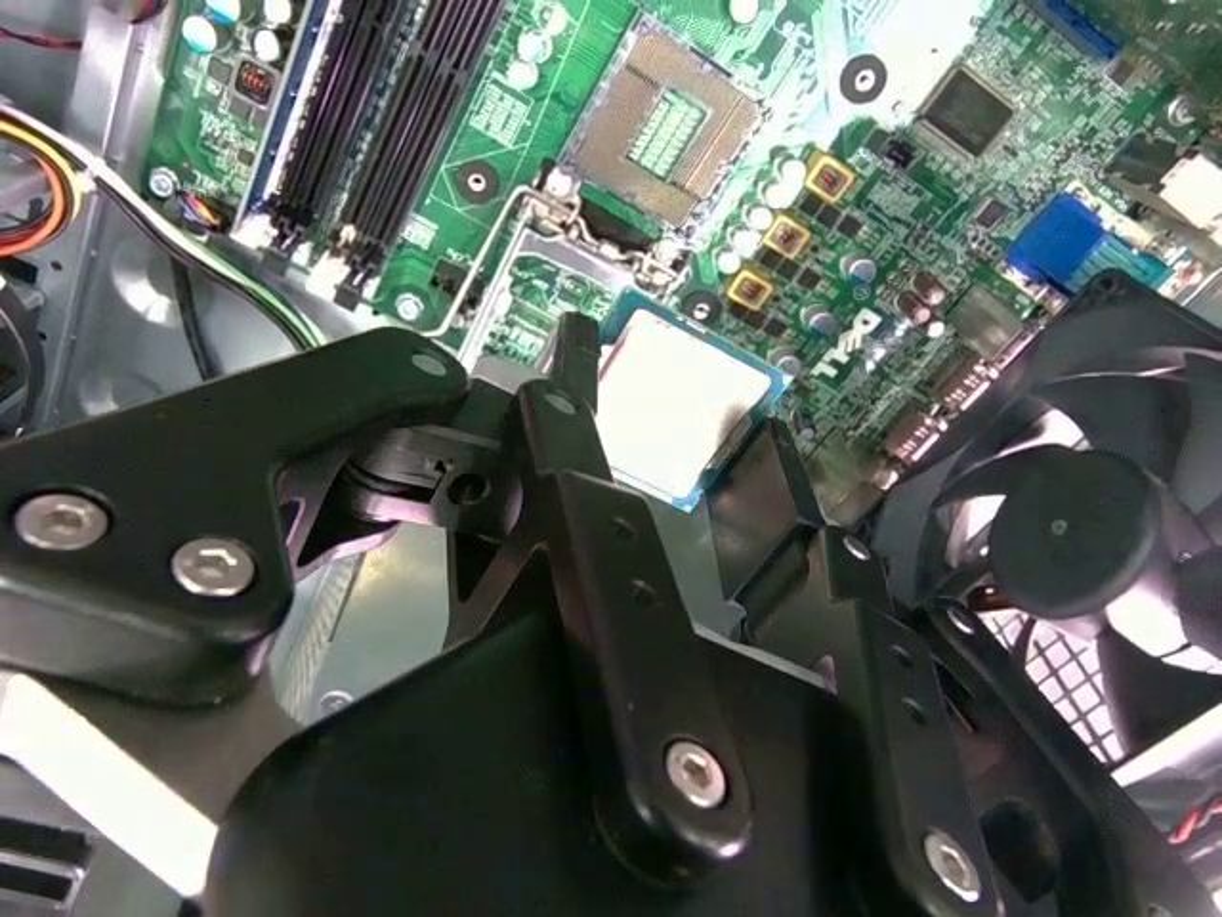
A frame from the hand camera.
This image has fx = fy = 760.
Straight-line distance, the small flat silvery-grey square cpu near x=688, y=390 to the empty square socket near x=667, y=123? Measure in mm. ~91 millimetres.
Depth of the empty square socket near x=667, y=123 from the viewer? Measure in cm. ~20.0 centimetres.
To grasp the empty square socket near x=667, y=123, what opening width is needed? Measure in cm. ~3.8 centimetres.
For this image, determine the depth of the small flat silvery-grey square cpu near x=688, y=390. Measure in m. ~0.149 metres.
